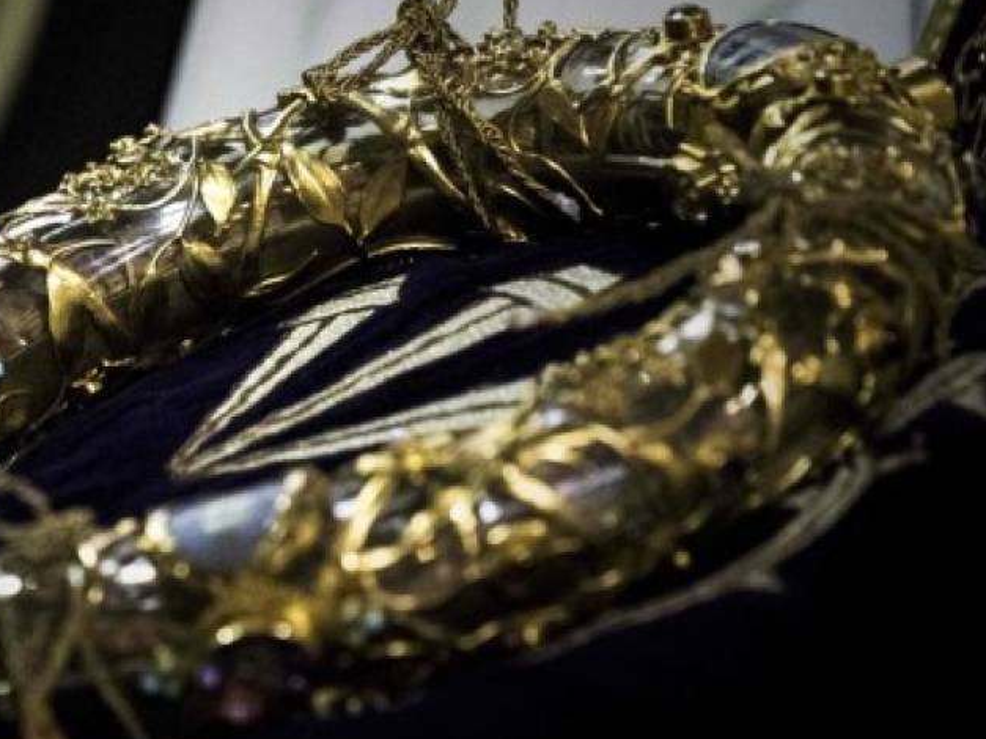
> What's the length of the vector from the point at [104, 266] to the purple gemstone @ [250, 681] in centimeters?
15.7
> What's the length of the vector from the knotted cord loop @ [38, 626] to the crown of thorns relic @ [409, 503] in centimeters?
6.3
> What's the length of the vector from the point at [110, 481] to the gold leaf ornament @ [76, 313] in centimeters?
4.4
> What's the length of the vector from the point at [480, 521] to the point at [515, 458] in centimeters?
1.3
